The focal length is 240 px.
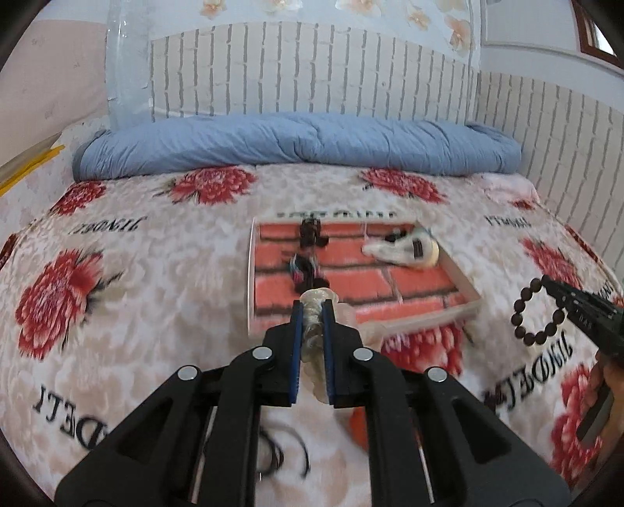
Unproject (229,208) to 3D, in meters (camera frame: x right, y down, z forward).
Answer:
(-0.182, -0.088, 0.508)

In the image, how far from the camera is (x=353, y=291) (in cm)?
33.8

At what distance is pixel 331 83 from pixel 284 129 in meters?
0.51

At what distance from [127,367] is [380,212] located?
555 mm

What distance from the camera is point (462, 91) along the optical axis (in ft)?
3.30

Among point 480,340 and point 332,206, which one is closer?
point 480,340

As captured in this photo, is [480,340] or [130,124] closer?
[480,340]

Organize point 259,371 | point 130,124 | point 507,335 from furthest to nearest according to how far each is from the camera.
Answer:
point 130,124 > point 507,335 > point 259,371

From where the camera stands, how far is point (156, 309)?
27.4 centimetres

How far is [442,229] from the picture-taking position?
0.50 m

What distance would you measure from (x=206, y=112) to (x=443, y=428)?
50.78 inches

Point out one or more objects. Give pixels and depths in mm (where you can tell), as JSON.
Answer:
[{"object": "cream braided hair tie", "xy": [313, 332]}, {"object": "white tray", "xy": [464, 281], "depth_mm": 335}, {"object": "rolled blue quilt", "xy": [296, 144], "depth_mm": 738}]

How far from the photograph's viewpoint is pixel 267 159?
0.75 m

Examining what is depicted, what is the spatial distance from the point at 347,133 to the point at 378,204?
14.37 inches

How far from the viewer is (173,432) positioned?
0.123ft

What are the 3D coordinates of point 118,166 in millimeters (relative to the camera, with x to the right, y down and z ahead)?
(-712, -302, 635)

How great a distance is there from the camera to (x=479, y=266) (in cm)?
39.8

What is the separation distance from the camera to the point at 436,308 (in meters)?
0.32
